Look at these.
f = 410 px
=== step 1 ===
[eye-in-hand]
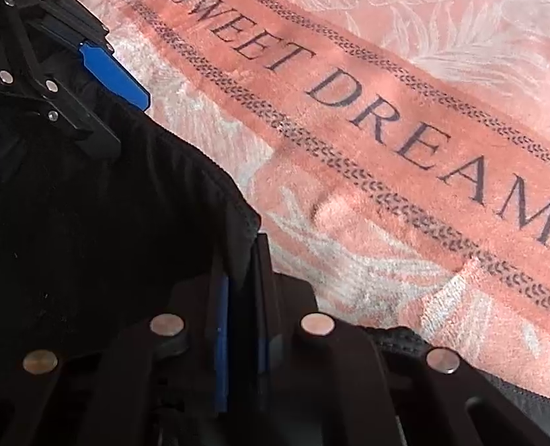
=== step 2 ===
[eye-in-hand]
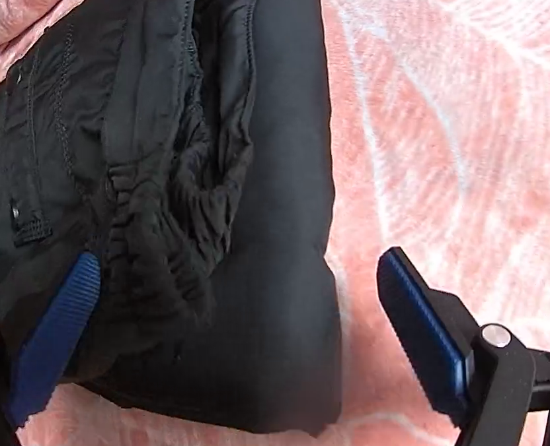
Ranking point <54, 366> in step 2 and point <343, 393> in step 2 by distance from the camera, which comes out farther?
Point <343, 393> in step 2.
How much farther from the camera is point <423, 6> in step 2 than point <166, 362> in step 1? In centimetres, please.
9.0 cm.
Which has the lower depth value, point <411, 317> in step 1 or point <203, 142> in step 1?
Point <411, 317> in step 1.
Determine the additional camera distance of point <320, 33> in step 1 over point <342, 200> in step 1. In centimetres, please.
About 9.1 cm.
